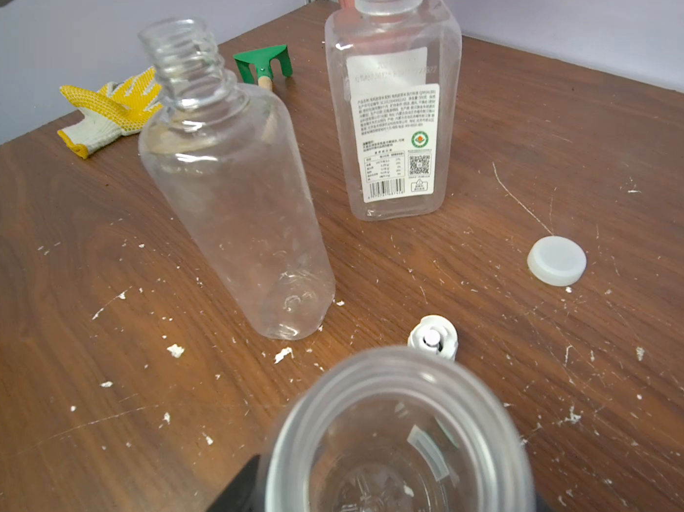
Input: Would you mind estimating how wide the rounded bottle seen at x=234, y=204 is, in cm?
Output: 7.0 cm
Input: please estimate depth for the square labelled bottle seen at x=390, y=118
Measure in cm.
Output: 23.8 cm
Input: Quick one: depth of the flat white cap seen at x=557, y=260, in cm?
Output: 26.6 cm
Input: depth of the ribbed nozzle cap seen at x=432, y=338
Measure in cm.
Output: 21.9 cm
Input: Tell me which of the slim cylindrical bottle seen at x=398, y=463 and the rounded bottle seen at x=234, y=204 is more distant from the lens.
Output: the rounded bottle
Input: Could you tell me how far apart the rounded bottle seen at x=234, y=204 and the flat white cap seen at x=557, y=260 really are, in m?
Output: 0.244 m
